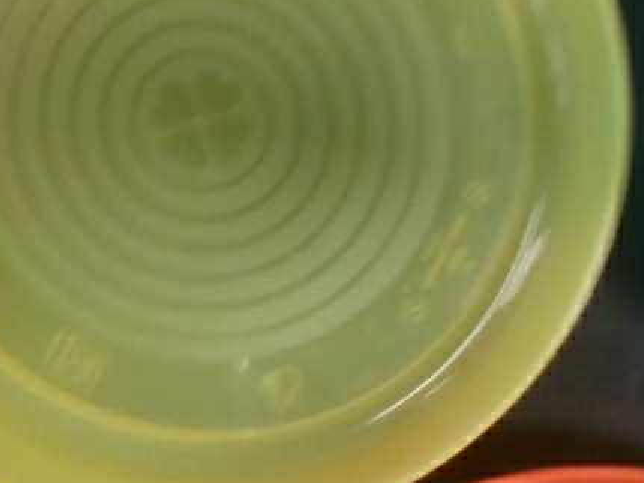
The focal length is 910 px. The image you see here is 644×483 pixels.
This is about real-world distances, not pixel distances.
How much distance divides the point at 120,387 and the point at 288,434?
0.132 ft

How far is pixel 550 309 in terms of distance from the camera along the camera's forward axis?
0.197 m

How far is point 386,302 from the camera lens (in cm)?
21.0

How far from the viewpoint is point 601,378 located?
0.209m

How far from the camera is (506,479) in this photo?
0.193 m

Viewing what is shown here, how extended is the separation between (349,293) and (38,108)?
0.272 ft

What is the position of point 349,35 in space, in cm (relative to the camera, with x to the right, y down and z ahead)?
(0.6, -4.7, 20.8)

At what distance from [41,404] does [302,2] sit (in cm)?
11.0

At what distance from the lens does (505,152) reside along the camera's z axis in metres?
0.207

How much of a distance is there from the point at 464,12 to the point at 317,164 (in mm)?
48

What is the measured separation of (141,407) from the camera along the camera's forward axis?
0.699 ft

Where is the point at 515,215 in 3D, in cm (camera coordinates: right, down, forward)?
(4.4, -0.6, 20.7)

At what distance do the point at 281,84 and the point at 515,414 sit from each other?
9.3 cm

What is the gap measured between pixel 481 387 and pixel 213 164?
0.079m

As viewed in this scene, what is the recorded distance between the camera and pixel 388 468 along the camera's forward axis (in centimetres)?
19.8

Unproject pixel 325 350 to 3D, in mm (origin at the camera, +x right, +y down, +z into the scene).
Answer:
(1, 25, 211)

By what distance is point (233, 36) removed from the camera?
8.24 inches

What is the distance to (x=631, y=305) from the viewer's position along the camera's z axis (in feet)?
0.682
